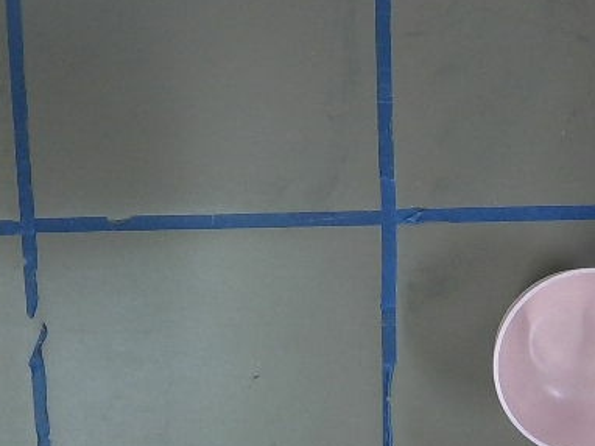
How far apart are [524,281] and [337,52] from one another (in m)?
0.196

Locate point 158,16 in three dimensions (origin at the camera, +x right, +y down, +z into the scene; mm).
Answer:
(-90, -133, 476)

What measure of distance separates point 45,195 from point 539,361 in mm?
350

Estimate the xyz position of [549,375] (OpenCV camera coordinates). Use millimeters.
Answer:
(170, 103, 478)

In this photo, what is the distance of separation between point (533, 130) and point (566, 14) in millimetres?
75

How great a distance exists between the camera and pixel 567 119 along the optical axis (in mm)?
461

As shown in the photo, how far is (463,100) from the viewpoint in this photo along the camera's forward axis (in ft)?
1.527

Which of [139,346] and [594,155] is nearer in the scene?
[594,155]

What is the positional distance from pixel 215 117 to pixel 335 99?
80 mm

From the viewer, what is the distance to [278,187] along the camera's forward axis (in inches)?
19.00

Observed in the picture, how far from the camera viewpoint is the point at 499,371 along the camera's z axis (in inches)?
17.56

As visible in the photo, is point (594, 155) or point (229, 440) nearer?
point (594, 155)

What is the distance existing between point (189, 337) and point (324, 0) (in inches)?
9.49

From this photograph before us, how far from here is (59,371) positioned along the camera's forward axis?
0.510m

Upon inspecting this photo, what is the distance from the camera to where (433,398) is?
0.491 m

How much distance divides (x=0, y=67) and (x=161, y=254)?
160 millimetres

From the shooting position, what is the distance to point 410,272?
482 mm

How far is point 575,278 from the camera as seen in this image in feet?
1.513

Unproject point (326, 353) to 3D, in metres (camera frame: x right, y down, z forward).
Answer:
(0.020, 0.089, 0.493)

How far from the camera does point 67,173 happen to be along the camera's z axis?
1.620ft
